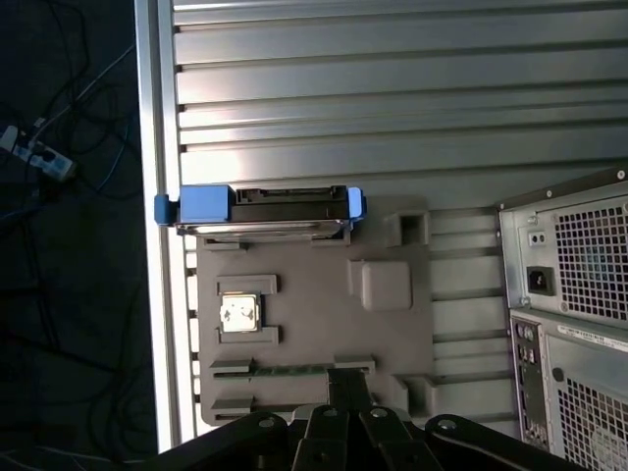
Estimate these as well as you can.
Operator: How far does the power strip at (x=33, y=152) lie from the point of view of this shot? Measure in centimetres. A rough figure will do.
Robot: 114 centimetres
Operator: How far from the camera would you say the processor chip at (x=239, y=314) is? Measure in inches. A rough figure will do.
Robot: 14 inches
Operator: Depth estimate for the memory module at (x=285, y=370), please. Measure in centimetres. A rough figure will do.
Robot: 35 centimetres
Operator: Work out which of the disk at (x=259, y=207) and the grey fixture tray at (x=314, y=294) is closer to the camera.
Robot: the disk
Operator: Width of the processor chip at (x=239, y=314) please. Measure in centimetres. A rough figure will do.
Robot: 3 centimetres
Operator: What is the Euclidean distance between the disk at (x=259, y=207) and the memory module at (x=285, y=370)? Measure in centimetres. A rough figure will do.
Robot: 19 centimetres
